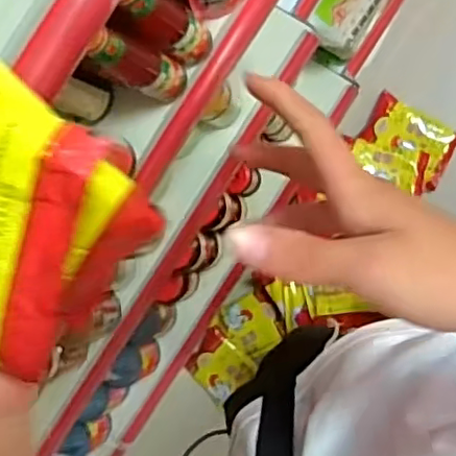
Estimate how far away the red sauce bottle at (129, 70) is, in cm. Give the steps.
Opposite edges: (89, 45), (184, 90)
True span ≈ 10.7 cm
Apparent span = √((184 − 89)² + (90 − 45)²) = 105 px
Focal length ≈ 640 px
Depth = focal length × true span / apparent span = 640 × 10.7 / 105 = 65.2 cm
